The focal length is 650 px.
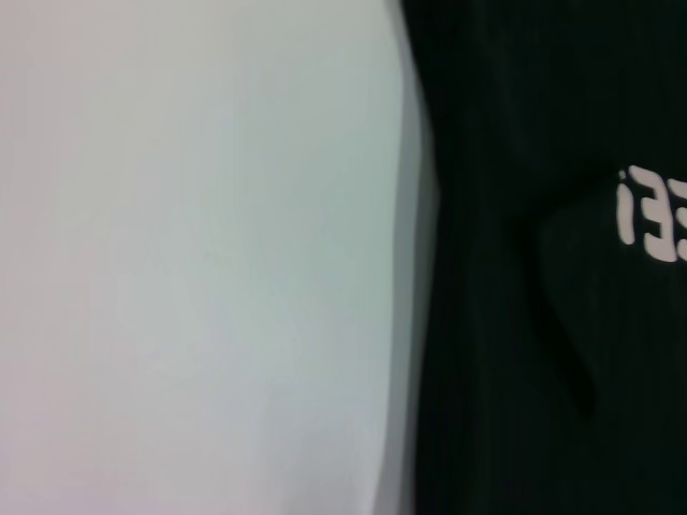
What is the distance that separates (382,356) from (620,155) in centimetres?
20.4

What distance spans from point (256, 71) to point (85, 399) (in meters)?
0.124

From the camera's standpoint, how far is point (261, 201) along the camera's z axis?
0.215 m

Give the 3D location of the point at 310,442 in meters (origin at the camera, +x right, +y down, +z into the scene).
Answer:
(-0.008, 0.056, 0.201)

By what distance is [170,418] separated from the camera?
0.178m

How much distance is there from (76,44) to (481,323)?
0.559 ft

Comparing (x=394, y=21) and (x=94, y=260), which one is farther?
(x=394, y=21)

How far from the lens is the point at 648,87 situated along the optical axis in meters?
0.394

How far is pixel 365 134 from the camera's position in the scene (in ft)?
0.826

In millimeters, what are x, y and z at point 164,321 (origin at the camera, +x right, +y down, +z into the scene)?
(-48, 17, 184)

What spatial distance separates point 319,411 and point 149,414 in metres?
0.055

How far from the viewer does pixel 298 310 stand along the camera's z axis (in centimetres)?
21.2

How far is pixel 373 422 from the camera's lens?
217 mm

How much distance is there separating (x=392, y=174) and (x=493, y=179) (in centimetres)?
5.4

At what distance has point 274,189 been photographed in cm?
21.9

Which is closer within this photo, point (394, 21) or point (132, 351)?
point (132, 351)

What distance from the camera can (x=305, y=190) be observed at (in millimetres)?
227

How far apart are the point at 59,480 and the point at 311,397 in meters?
0.076

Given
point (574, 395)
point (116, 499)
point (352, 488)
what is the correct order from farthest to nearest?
point (574, 395) → point (352, 488) → point (116, 499)

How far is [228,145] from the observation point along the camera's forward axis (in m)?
0.213

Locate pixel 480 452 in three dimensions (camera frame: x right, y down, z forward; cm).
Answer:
(5.2, 6.9, 23.6)

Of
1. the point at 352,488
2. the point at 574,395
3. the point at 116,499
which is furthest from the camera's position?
the point at 574,395

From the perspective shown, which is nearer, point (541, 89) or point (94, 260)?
point (94, 260)
